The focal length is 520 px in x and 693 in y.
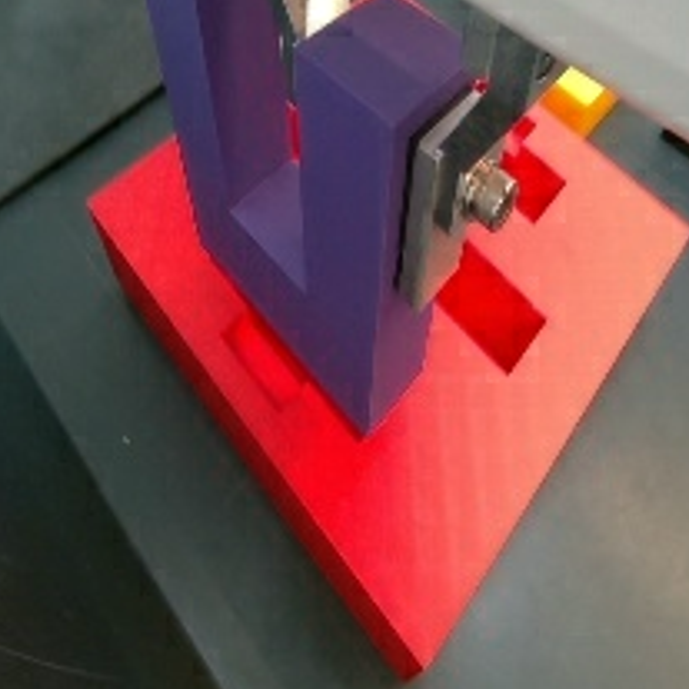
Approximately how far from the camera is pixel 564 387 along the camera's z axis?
23.7cm

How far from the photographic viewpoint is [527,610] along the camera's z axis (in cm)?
24.9

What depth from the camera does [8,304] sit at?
0.30m

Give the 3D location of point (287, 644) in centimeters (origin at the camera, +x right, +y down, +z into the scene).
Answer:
(-2.6, 10.2, 23.8)

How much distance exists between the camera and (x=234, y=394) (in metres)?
0.23

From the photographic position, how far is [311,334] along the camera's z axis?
176 mm

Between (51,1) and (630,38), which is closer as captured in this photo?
(630,38)

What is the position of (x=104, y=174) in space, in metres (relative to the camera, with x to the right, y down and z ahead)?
(-0.160, -0.085, 0.345)

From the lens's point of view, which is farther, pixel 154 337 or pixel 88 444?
pixel 154 337

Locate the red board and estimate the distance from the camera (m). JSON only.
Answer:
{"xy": [427, 524], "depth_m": 0.210}

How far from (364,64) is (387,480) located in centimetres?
13.7

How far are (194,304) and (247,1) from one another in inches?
4.70

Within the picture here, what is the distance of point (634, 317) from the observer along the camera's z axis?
0.26 m

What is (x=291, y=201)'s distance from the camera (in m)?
0.19

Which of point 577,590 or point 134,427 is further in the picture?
point 134,427

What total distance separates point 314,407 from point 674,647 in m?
0.19

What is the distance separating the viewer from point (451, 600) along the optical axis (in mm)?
199

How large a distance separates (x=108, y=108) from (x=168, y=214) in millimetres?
137
